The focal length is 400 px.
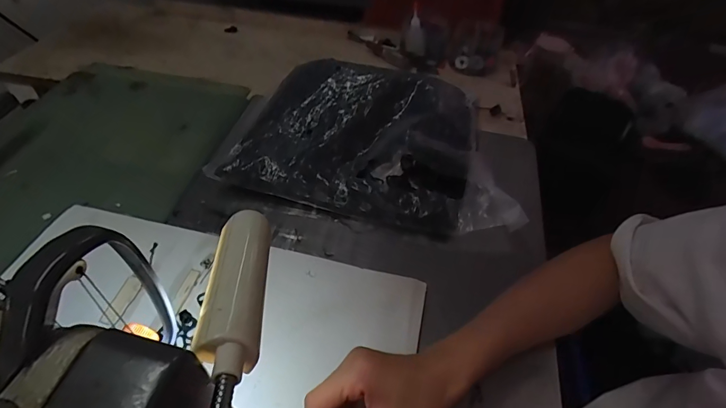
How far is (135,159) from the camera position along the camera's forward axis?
49.4 centimetres

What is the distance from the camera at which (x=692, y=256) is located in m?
0.29

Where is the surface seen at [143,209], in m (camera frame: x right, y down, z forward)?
(-0.245, 0.006, 0.448)

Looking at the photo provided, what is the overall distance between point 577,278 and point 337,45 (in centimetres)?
55.1

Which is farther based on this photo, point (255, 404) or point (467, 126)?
point (467, 126)

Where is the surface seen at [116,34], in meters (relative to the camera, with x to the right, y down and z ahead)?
(-0.419, -0.288, 0.680)

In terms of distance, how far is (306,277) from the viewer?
39.7 cm

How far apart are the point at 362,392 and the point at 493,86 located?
1.856 feet

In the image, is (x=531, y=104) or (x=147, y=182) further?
(x=531, y=104)

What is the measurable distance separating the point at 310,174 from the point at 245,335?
0.32 metres

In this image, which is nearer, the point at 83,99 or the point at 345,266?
the point at 345,266

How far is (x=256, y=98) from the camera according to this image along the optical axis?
0.58 metres

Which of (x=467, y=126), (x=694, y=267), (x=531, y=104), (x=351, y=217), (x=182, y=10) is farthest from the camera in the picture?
(x=531, y=104)

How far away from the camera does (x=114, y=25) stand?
0.69 metres

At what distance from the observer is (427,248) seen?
45.1 cm

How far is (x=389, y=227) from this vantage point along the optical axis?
0.44 m

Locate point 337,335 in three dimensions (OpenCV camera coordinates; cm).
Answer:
(-2.4, 12.2, 37.4)

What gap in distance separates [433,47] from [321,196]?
1.442ft

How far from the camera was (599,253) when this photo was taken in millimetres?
374

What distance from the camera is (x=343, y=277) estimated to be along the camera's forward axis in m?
0.40

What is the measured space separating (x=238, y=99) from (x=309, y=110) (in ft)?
0.47

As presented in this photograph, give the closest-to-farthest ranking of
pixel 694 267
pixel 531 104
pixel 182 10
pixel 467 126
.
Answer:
pixel 694 267
pixel 467 126
pixel 182 10
pixel 531 104

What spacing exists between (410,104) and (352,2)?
0.66 metres
